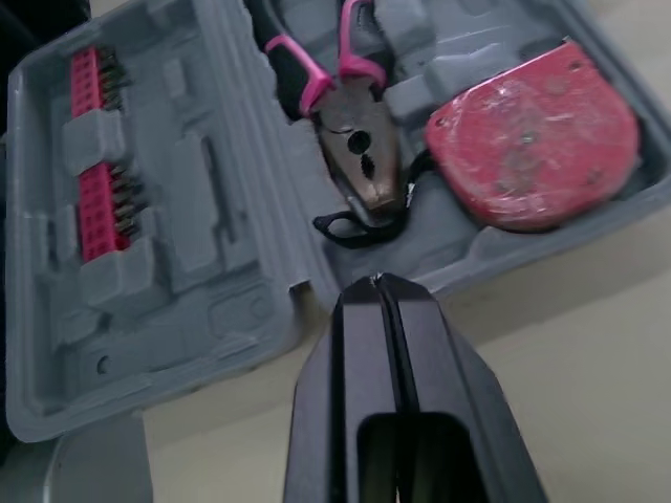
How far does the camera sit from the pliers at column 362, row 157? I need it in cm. 14.9
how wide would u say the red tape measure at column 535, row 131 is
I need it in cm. 5.4
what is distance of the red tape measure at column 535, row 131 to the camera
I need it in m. 0.123
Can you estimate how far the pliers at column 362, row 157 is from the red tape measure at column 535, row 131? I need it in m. 0.057
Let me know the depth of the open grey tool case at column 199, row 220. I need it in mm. 163
